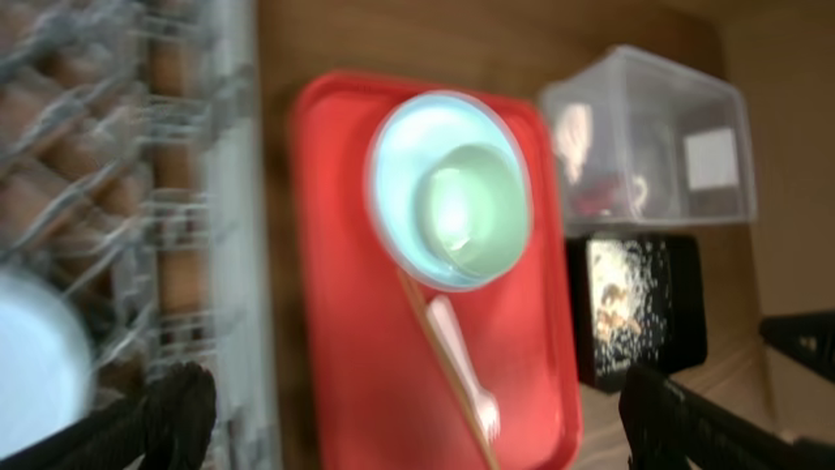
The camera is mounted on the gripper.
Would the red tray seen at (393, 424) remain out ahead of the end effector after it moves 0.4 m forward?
No.
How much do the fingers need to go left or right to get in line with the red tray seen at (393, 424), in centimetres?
I'd say 2.1 cm to the left.
